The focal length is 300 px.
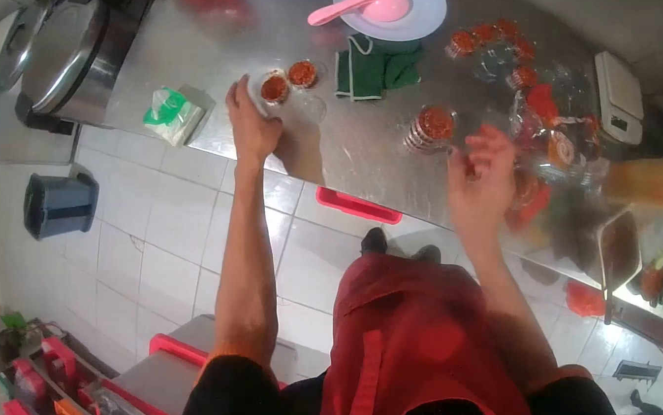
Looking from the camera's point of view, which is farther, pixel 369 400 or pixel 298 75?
pixel 298 75

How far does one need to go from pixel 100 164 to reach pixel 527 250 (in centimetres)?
209.4

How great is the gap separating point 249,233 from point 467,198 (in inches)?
10.75

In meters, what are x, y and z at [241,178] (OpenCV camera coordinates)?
(-0.126, -0.042, 0.415)

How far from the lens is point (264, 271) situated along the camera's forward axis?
15.09 inches

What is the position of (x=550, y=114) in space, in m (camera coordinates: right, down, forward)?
(0.453, -0.209, 0.496)

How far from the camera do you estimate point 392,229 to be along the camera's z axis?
141.4 cm

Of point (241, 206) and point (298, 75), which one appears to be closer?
point (241, 206)

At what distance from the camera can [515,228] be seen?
0.535 m

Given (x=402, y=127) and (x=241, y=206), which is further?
(x=402, y=127)

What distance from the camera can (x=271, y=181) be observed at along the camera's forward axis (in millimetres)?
1501

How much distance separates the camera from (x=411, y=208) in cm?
53.9

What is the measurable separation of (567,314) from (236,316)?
212.8cm

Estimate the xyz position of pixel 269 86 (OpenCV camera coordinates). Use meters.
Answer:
(-0.117, -0.230, 0.534)

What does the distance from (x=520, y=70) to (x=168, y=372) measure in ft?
4.329

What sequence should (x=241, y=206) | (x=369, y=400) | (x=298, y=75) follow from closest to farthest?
(x=369, y=400) < (x=241, y=206) < (x=298, y=75)

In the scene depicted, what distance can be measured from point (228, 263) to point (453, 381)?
301mm

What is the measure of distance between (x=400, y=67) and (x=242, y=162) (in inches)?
13.22

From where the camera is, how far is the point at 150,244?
1.510 m

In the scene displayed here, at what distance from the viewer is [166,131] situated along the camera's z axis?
20.95 inches

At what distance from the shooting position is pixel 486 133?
1.056 feet

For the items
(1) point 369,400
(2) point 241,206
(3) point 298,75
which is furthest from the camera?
(3) point 298,75

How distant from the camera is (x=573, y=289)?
1055 mm
